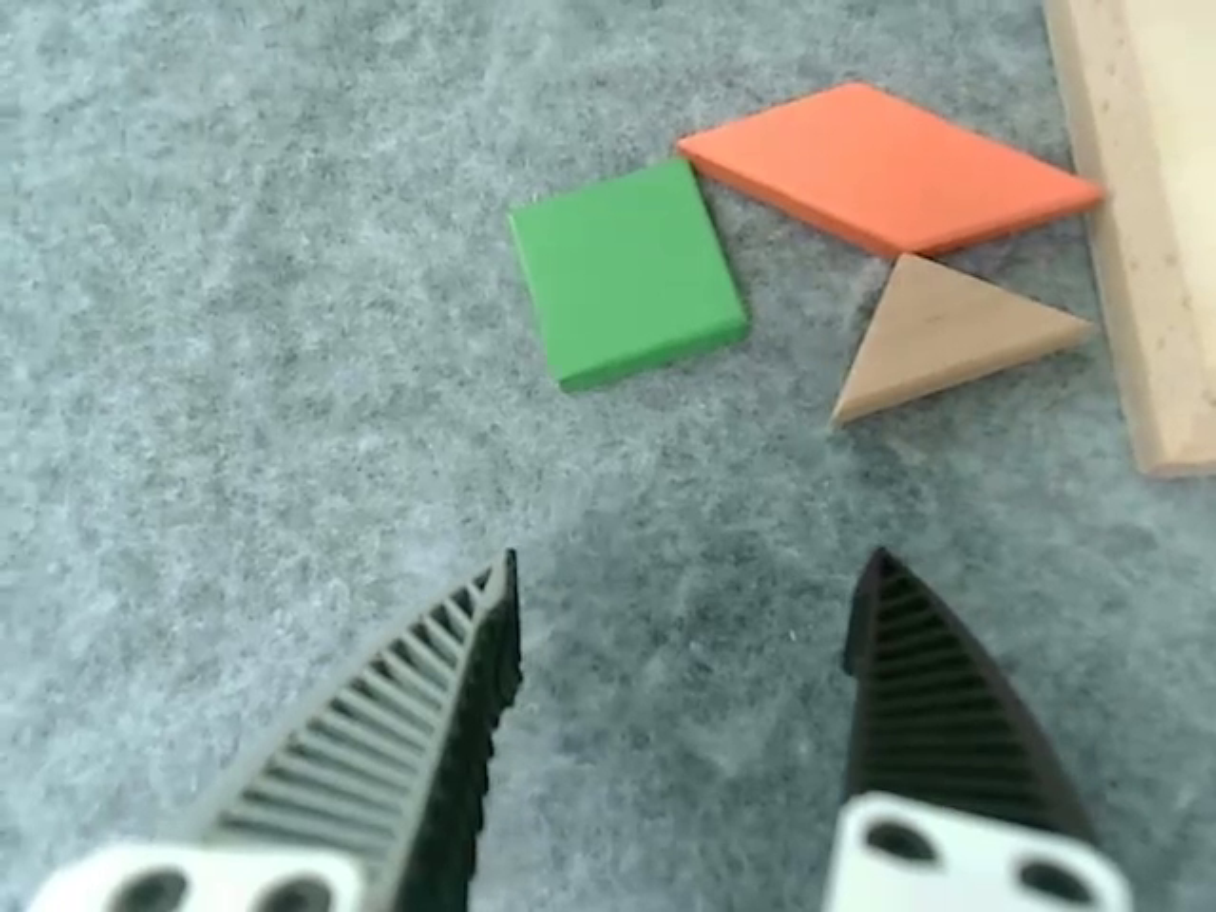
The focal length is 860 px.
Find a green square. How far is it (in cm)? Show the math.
Location: (627, 272)
Opposite edges: (532, 303), (723, 245)
Size in pixels = √((723 − 532)² + (303 − 245)²) = 200 px
True size ≈ 3.3 cm
Distance = focal length × true size ÷ size in pixels = 860 × 3.3 ÷ 200 = 14.2 cm
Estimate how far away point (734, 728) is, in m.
0.132
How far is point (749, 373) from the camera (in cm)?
14.4
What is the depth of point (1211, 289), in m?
0.138
